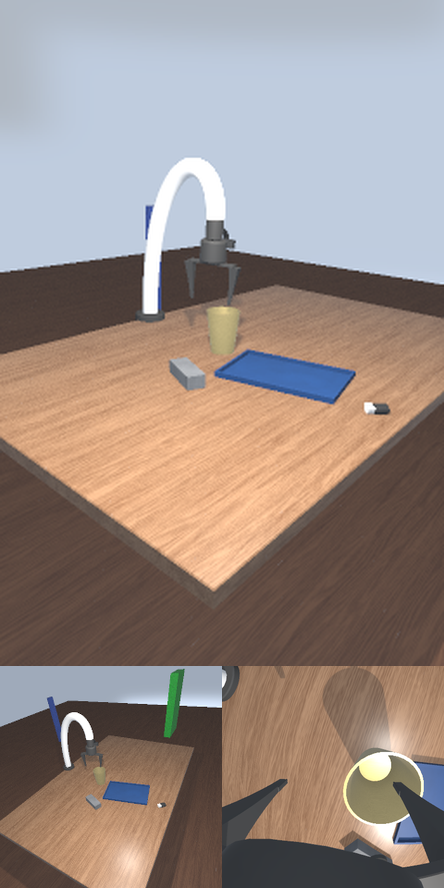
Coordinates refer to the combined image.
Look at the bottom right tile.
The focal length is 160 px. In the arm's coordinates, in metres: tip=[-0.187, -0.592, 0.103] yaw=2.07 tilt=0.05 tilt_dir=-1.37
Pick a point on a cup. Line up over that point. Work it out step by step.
Cup: at (378, 788)
Where the gripper would land: (348, 755)
Error right in the picture ≈ 0.047 m
Error up in the picture ≈ -0.045 m
Picture right, in the arm's axes = (cos(yaw), sin(yaw)) = (cos(2.07), sin(2.07)) = (-0.479, 0.878)
Picture up, in the arm's axes = (-sin(yaw), cos(yaw)) = (-0.878, -0.479)
Move = error right * picture right + error up * picture up = 0.047 * (-0.479, 0.878) + (-0.045) * (-0.878, -0.479) = (0.017, 0.063) m
New position = tip + move = (-0.187, -0.592) + (0.017, 0.063) = (-0.170, -0.529) m
Distance to move = sqrt(0.017^2 + 0.063^2) = 0.065 m
Already lined up (within 0.02 m)? 0.065 >= 0.02, so no
